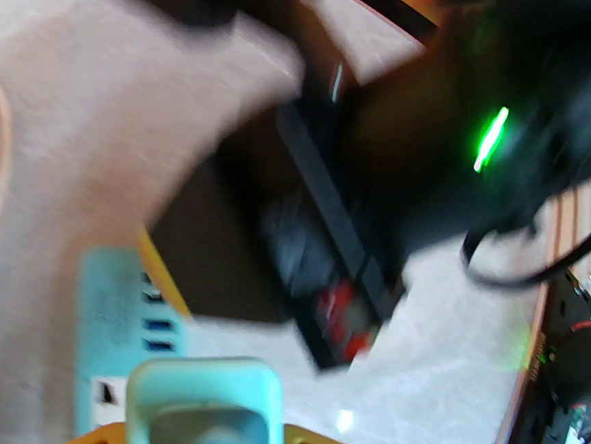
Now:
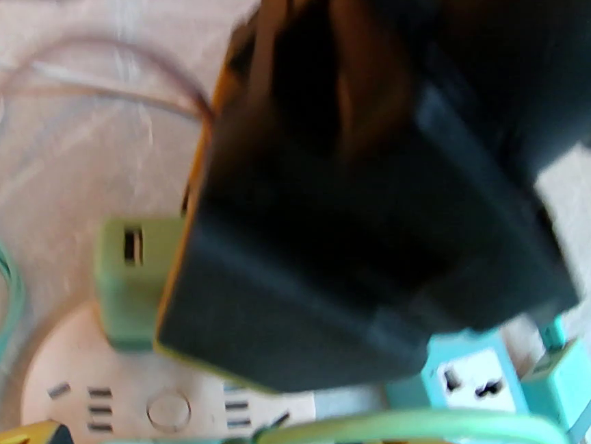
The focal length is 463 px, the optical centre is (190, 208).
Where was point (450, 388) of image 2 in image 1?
[107, 400]
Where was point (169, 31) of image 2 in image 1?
out of view
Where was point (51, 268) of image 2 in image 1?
out of view
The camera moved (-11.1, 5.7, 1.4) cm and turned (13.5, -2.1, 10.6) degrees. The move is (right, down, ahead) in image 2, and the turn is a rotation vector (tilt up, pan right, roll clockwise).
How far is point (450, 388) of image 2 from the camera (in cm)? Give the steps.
Match in image 1: (107, 400)
Lens distortion: too large to triangulate
Estimated depth: about 14.2 cm
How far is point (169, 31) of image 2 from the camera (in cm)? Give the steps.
Match in image 1: out of view, so can't triangulate
Estimated depth: about 36.7 cm
